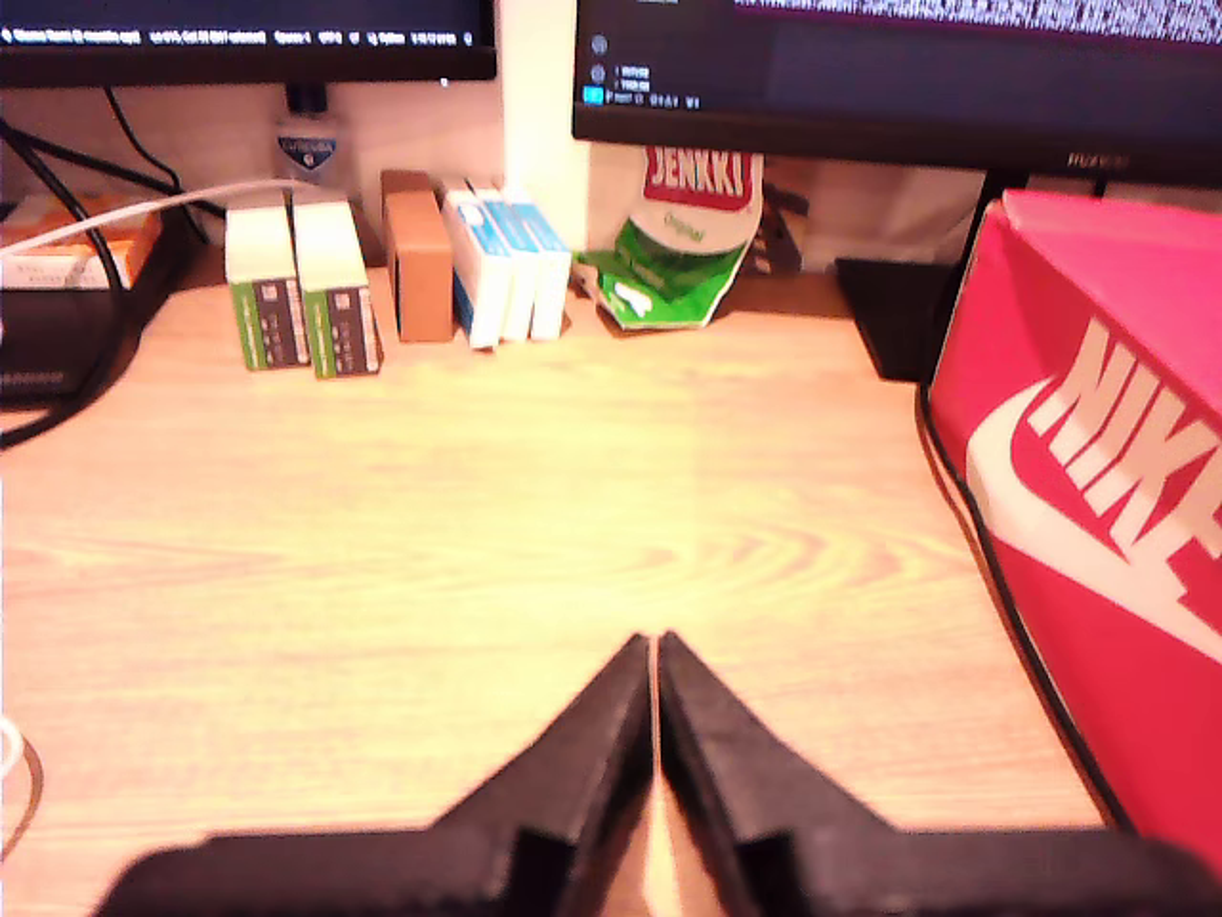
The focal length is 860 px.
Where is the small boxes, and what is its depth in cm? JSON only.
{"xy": [306, 287], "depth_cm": 41.2}
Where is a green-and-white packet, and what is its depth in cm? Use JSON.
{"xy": [673, 249], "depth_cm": 56.2}
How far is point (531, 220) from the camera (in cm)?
51.9
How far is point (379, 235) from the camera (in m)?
0.589
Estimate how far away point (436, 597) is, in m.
0.310
